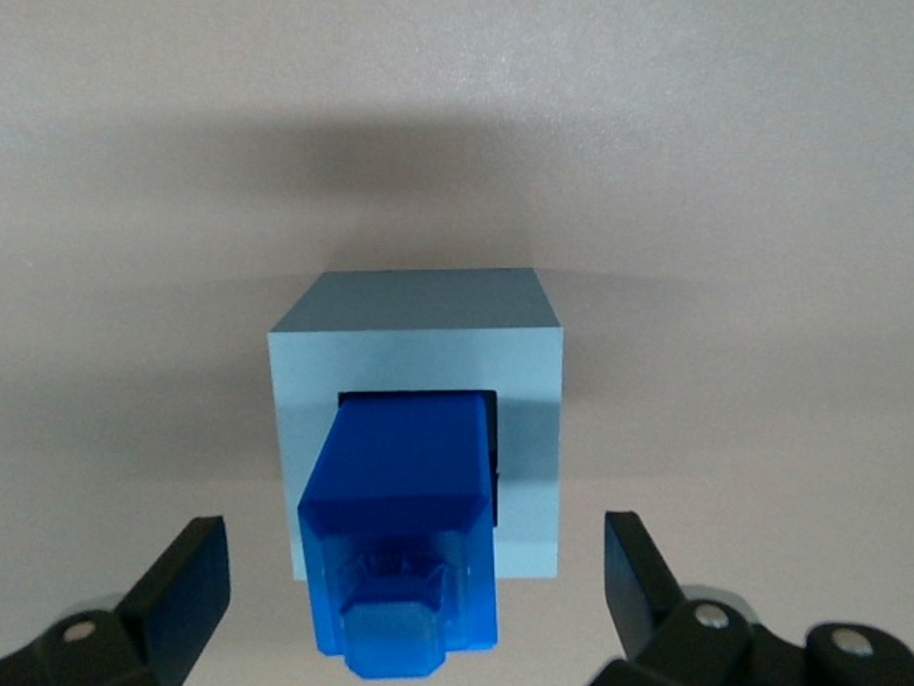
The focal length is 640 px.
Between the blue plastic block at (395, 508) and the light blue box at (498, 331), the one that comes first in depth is the blue plastic block.
